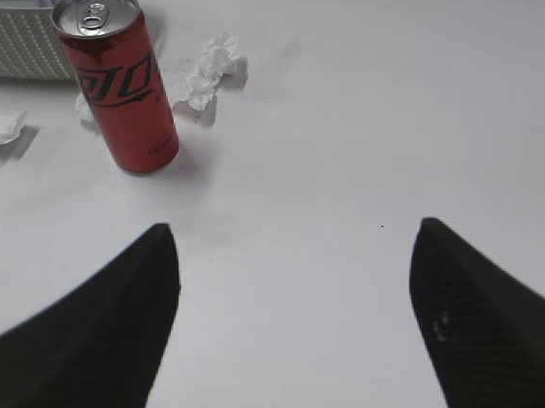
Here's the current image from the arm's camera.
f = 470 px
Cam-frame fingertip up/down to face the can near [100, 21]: up
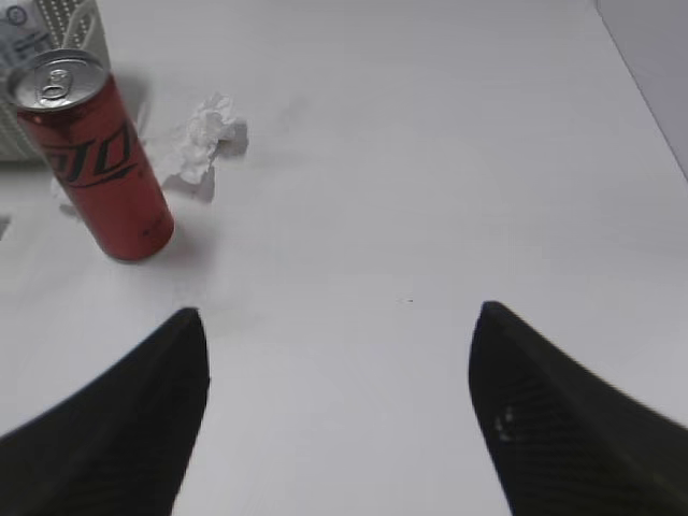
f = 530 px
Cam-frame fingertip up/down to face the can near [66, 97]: up
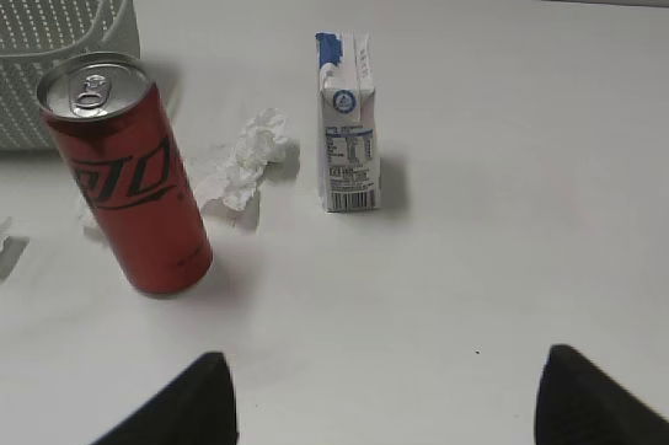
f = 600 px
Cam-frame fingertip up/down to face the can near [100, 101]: up
